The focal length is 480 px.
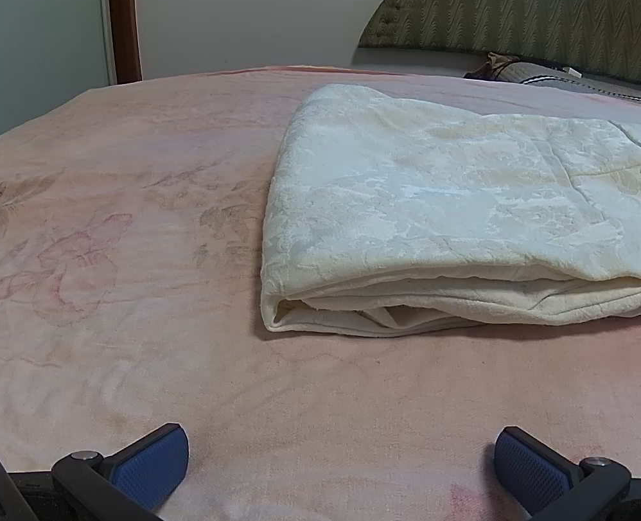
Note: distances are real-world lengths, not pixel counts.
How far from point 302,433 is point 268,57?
1.451m

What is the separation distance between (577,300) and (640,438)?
6.2 cm

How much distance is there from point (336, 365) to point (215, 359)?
1.74 inches

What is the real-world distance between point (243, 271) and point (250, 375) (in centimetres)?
6.6

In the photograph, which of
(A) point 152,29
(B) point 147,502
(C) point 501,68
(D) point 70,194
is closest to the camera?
(B) point 147,502

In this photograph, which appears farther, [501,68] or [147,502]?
[501,68]

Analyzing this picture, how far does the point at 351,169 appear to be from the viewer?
255 millimetres

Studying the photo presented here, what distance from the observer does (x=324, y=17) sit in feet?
4.363

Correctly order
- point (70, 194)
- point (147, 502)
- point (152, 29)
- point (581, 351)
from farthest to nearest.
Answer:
point (152, 29), point (70, 194), point (581, 351), point (147, 502)

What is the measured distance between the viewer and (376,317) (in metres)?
0.180

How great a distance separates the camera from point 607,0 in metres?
1.143

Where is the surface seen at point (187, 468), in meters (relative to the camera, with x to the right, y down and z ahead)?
(-0.041, 0.060, 0.130)

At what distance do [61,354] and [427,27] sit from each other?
1394 millimetres

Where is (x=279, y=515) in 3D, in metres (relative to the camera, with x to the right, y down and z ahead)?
(-0.012, 0.068, 0.117)

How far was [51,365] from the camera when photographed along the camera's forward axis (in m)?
0.166

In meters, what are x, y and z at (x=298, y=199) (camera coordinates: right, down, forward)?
(-0.010, -0.027, 0.214)

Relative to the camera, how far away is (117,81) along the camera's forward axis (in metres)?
1.394

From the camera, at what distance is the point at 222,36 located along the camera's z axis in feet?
4.525

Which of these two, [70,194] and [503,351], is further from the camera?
[70,194]

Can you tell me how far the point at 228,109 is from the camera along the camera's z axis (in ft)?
1.565

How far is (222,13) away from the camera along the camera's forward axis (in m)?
1.343

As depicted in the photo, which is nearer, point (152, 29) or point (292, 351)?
point (292, 351)

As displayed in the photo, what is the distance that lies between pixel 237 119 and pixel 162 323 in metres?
0.302
